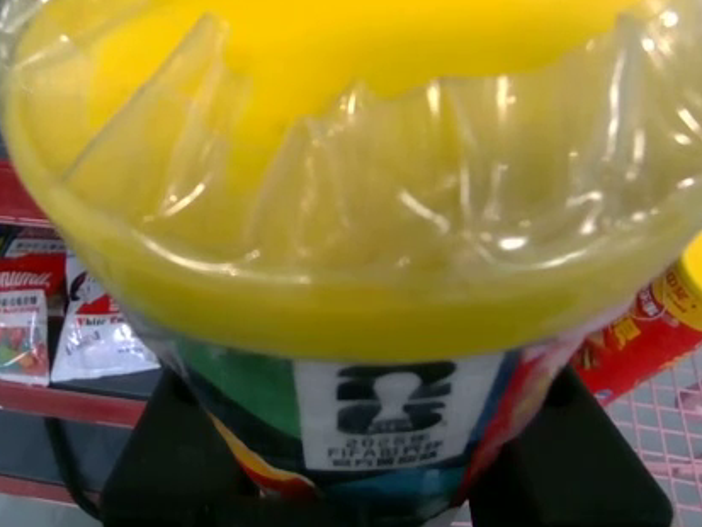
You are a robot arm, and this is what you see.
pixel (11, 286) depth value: 0.685 m
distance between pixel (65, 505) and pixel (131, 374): 0.532 m
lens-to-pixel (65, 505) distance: 1.003 m
